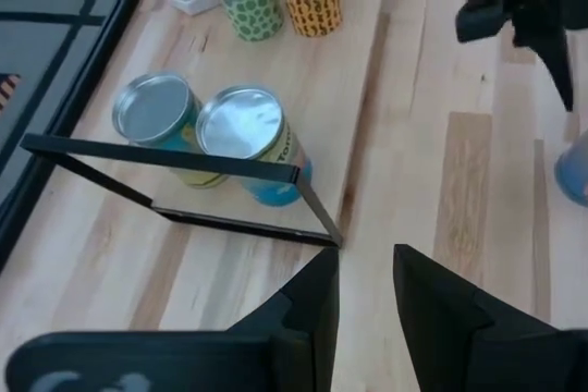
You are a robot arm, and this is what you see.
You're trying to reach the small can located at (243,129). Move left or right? left
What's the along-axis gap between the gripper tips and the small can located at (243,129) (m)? 0.172 metres
